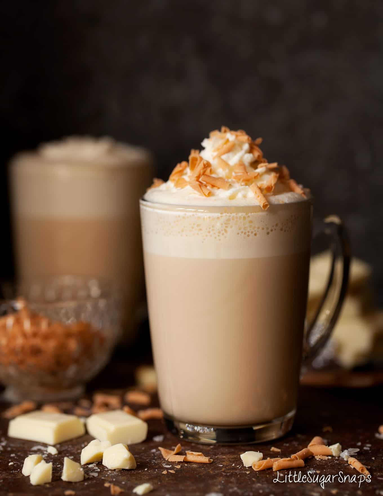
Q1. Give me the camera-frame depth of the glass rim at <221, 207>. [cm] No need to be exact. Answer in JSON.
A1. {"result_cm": 48}

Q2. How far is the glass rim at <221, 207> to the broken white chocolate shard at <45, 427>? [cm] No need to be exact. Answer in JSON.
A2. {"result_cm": 14}

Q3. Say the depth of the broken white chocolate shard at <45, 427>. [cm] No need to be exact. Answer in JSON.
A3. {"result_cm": 52}

